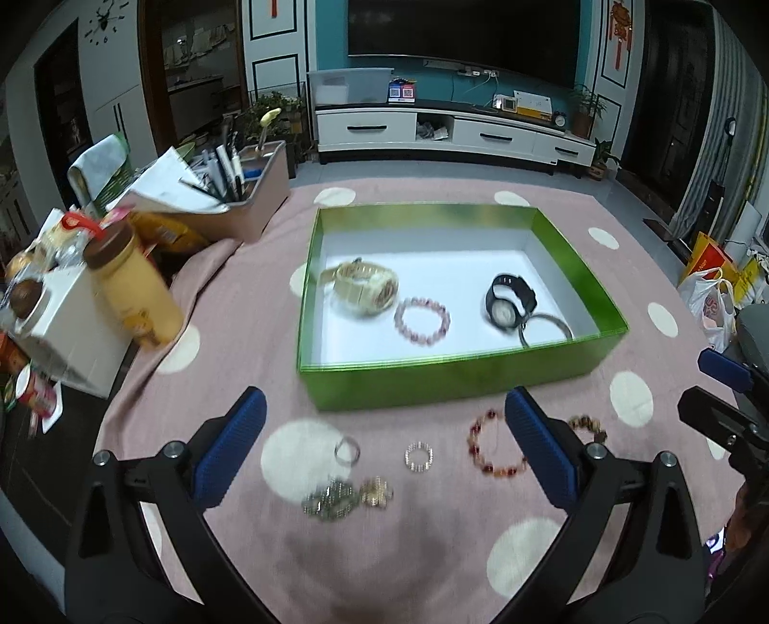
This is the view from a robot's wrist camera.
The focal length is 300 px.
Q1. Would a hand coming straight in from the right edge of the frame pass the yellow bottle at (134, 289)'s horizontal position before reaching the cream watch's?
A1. no

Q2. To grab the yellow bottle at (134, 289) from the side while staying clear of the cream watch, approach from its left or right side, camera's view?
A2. left

